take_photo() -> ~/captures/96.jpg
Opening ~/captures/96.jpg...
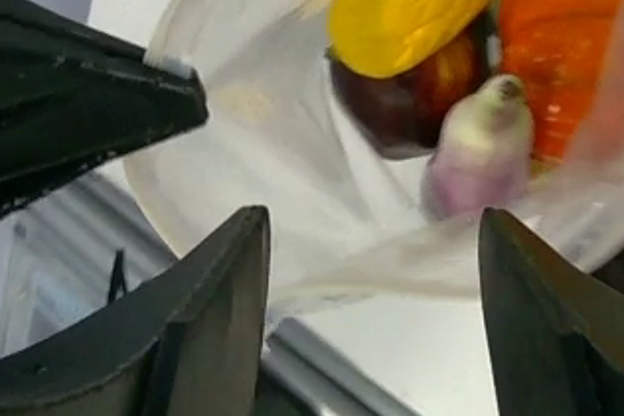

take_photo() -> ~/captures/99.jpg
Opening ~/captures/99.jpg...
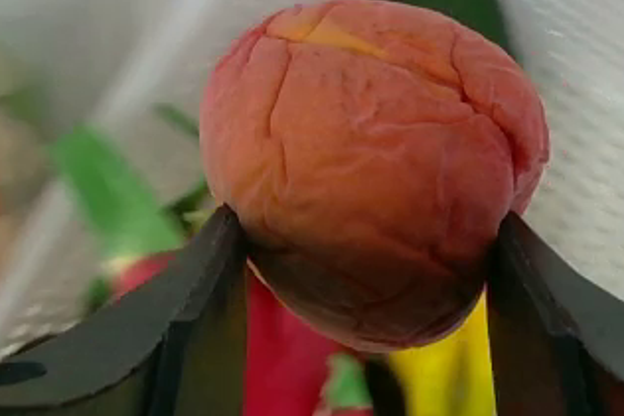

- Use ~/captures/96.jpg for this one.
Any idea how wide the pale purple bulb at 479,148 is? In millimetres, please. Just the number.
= 32
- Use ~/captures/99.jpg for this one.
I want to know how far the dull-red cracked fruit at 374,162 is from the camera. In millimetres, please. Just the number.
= 122
